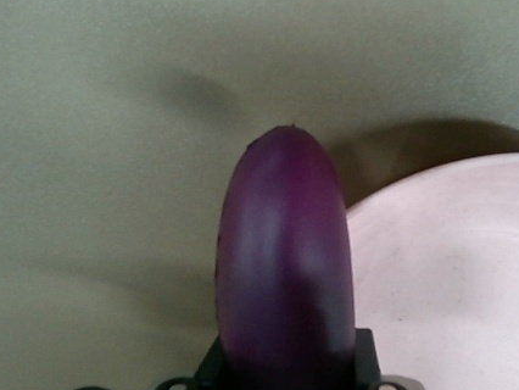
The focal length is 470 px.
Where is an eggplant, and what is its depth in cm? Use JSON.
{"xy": [285, 294], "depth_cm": 11.3}
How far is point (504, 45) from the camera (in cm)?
16.7
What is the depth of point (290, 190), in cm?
11.4
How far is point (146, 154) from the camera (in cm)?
16.8
